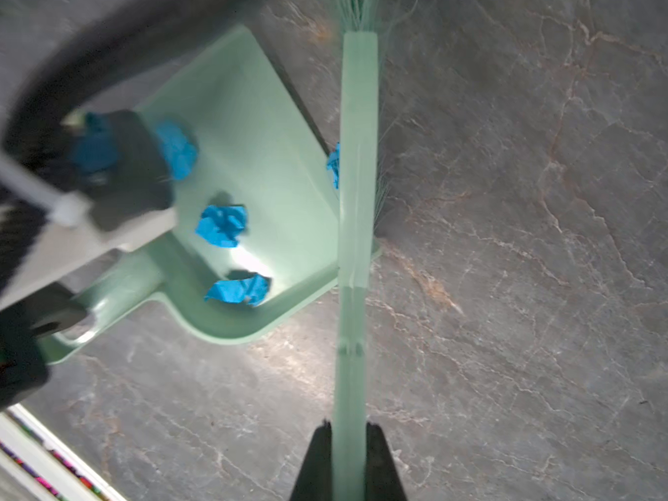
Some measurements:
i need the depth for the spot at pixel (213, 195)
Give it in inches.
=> 8.9
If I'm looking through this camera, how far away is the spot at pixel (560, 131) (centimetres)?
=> 19.9
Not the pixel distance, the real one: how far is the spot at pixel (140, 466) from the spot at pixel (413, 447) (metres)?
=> 0.219
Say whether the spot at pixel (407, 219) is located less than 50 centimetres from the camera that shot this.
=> Yes.
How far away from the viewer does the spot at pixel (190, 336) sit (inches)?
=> 9.7
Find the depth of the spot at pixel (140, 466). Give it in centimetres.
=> 27.3
